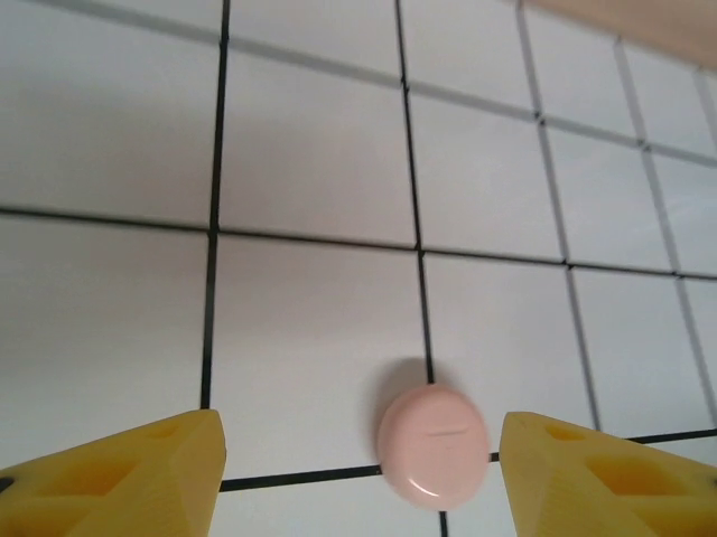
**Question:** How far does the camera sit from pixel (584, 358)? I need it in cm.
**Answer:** 24.5 centimetres

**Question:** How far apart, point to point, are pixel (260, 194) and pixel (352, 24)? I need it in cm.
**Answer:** 12.4 centimetres

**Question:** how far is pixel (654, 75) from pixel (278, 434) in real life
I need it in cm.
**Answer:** 39.9 centimetres

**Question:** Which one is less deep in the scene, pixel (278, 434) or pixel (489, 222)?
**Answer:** pixel (278, 434)

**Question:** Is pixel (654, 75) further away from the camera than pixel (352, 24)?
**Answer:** yes

